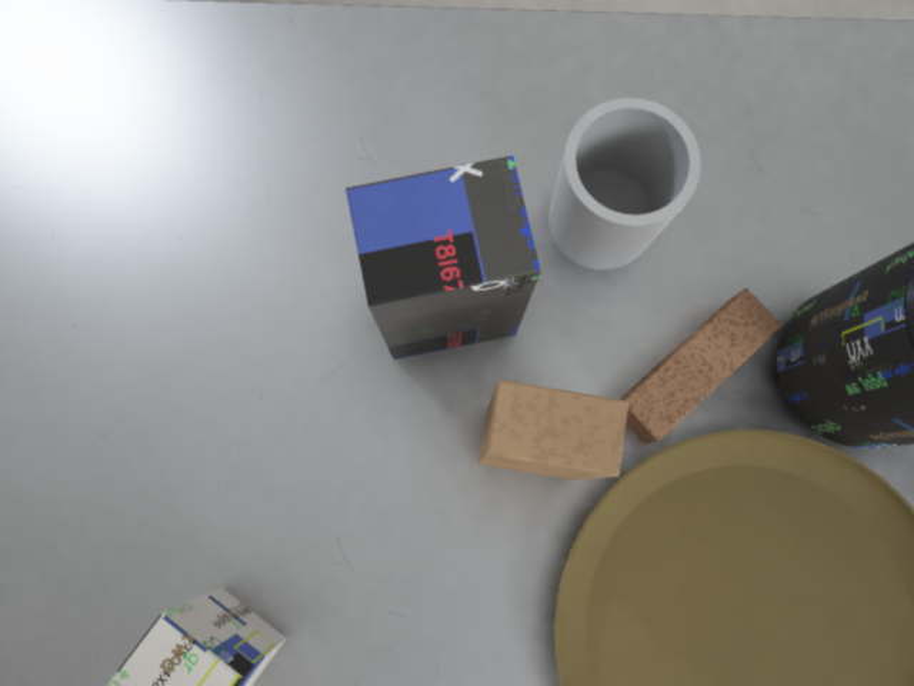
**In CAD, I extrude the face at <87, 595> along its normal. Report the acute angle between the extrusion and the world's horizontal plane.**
90°.

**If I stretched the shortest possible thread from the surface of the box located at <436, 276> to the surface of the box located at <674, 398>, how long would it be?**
5 centimetres.

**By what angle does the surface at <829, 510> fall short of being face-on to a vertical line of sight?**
0°.

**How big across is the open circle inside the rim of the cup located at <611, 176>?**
4 centimetres.

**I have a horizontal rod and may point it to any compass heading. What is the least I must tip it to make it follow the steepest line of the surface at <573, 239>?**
88°.

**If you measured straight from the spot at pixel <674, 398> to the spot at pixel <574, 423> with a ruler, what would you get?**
9 centimetres.

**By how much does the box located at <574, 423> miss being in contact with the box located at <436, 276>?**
3 centimetres.

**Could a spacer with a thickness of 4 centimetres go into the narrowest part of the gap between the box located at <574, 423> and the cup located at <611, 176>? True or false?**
True.

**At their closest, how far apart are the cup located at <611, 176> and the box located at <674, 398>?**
4 centimetres.

